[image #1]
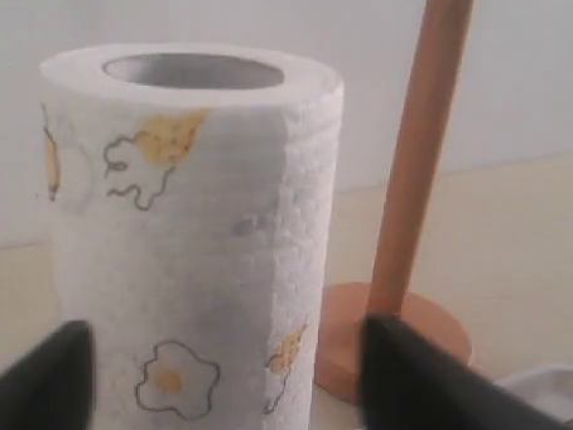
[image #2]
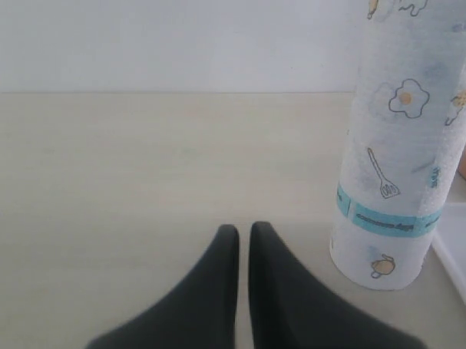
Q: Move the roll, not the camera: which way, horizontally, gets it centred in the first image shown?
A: right
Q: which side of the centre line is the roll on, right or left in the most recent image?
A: right
